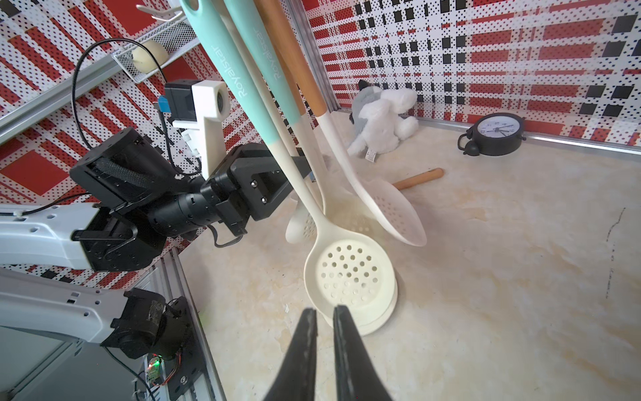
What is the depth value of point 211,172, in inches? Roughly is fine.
Depth: 9 inches.

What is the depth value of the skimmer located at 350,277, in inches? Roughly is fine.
Depth: 11 inches.

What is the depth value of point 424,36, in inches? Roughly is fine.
Depth: 21 inches.

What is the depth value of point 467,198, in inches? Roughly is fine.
Depth: 17 inches.

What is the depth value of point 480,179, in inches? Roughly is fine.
Depth: 18 inches.

